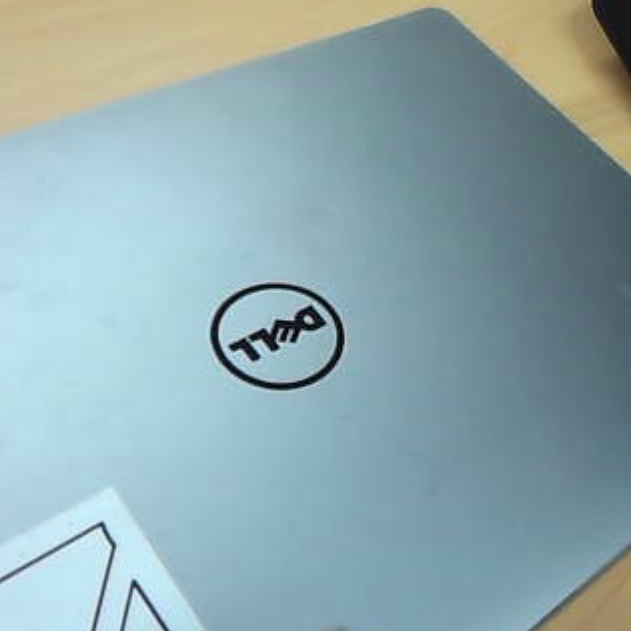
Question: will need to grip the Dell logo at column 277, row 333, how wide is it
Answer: 4.0 cm

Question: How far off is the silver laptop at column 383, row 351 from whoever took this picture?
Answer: 28.3 cm

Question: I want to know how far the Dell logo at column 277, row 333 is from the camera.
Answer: 27.9 cm

